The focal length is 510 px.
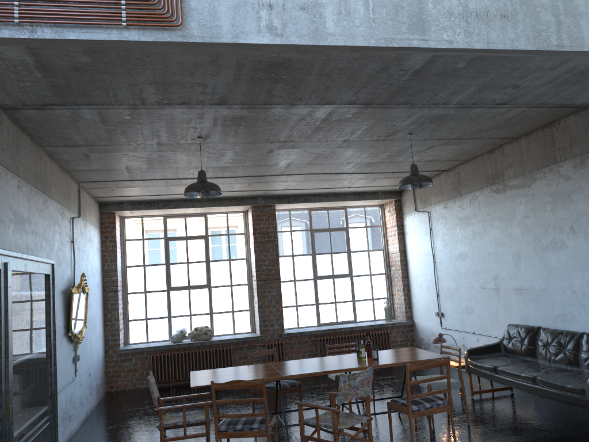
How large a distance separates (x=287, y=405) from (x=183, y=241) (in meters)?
5.10

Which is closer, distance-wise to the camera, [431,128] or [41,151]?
[41,151]

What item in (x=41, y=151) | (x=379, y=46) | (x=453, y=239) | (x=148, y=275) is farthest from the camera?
(x=148, y=275)

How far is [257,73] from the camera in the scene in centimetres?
360

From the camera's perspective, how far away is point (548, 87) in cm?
434

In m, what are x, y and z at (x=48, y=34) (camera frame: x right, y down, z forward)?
(-1.40, -1.06, 2.90)

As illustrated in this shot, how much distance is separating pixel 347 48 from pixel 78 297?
618 centimetres

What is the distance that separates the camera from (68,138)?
628cm

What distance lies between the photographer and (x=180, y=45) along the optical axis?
310 cm

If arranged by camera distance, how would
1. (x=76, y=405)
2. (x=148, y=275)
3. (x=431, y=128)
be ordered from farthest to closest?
1. (x=148, y=275)
2. (x=76, y=405)
3. (x=431, y=128)

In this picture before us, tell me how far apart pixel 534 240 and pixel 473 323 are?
237cm

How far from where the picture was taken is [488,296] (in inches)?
349

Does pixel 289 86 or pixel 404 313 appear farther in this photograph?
pixel 404 313

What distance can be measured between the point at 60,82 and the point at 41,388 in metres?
2.35

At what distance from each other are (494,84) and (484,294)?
5.63 metres

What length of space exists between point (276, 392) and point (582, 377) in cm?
361

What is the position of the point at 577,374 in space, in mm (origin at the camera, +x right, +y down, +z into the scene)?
(3345, 1821, 6036)

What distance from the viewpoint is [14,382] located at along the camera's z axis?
3385 millimetres

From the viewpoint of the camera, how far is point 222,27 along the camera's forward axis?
3.12 meters

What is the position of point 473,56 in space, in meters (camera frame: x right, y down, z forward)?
(1.26, -1.16, 3.59)

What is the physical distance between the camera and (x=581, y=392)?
5474 millimetres

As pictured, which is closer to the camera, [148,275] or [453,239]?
[453,239]

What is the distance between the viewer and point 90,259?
9360 mm
